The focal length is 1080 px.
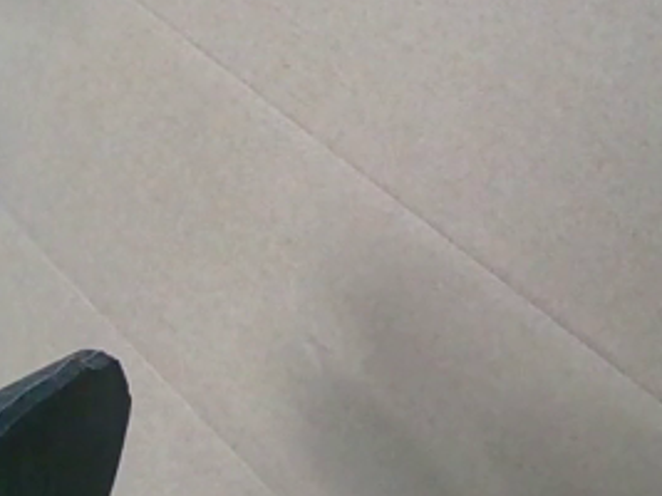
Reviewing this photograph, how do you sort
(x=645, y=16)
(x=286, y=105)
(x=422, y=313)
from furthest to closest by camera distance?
(x=286, y=105)
(x=422, y=313)
(x=645, y=16)

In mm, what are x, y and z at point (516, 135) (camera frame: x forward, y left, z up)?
(172, -30, 18)

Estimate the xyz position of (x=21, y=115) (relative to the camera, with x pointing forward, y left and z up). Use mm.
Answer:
(253, 69, 30)

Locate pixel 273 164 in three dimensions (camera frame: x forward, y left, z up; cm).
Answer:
(20.4, 1.0, 1.5)

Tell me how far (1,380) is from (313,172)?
0.329ft

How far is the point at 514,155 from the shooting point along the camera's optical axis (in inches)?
6.77

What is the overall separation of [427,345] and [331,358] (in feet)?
0.07

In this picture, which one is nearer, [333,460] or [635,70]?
[635,70]

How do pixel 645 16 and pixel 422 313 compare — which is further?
pixel 422 313

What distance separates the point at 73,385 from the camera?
137 mm

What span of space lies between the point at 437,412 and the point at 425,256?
2.6cm

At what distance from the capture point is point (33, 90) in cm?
25.1

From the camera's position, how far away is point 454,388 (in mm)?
177

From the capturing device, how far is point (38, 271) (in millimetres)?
247

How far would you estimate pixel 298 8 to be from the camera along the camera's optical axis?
0.664 feet

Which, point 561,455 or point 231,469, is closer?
point 561,455

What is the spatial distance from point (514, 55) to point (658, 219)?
3.7 cm

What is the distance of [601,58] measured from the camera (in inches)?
6.41

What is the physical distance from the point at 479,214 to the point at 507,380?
2.7 centimetres

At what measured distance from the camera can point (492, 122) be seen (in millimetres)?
175

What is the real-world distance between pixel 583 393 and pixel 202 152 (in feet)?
0.30

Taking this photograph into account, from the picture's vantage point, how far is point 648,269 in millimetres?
157

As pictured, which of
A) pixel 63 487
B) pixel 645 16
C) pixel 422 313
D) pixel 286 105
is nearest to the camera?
pixel 63 487
